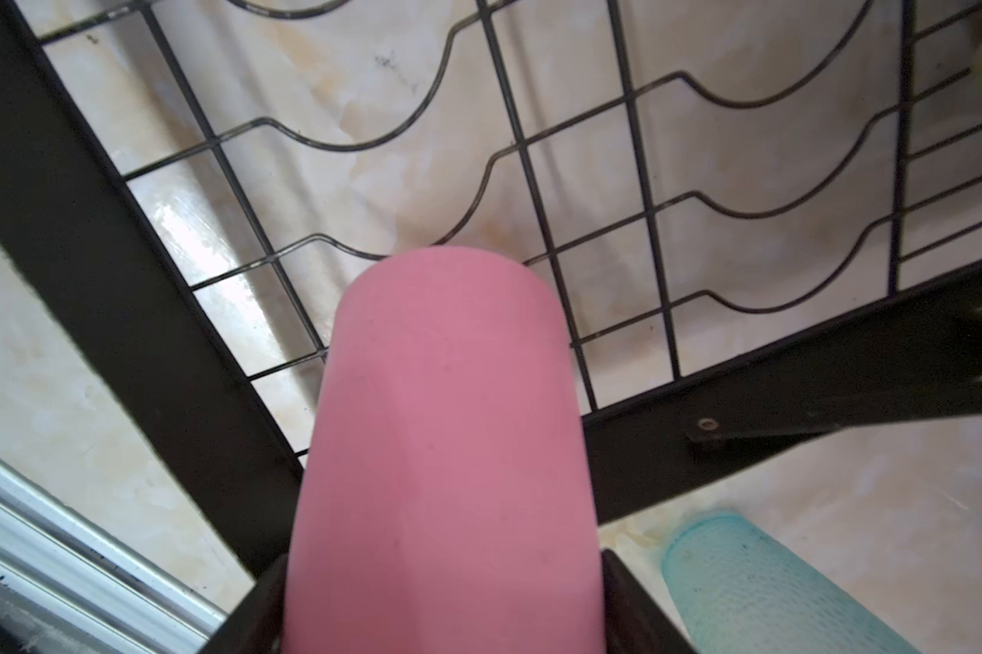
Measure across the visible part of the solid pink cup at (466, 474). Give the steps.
Physical size ≈ 6.0 cm
Edges: (304, 474), (589, 474)
Size in the image = 589 − 304 = 285 px
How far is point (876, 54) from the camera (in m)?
0.14
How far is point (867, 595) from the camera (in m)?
0.26
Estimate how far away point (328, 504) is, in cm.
7.5
